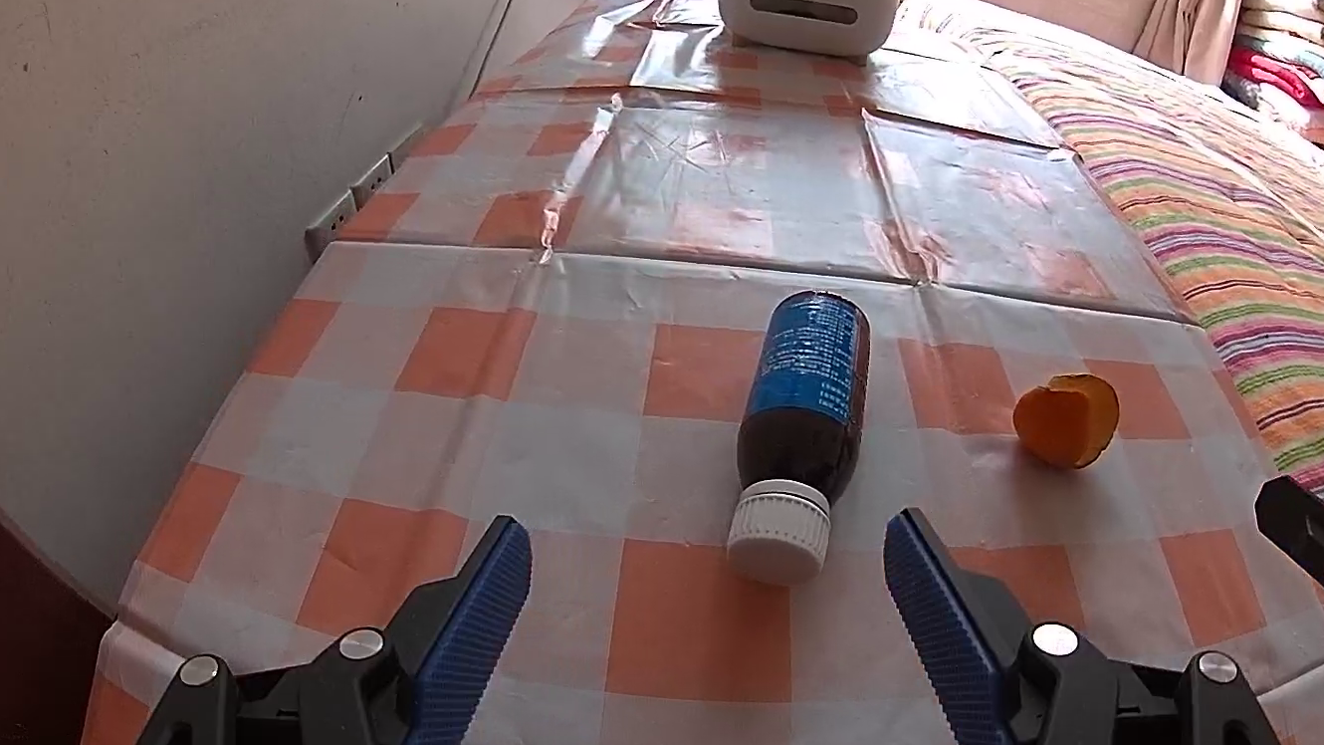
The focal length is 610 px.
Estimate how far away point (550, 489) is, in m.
0.216
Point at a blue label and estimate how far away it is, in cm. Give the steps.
Location: (809, 347)
Opposite edges: (761, 352), (855, 362)
Span in the image = sqrt((855 - 761)^2 + (362 - 352)^2) = 95 px
True span: about 3.5 cm
Distance = focal length * true span / span in the image = 610 * 3.5 / 95 = 22.5 cm
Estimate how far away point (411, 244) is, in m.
0.319
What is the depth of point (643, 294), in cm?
29.8
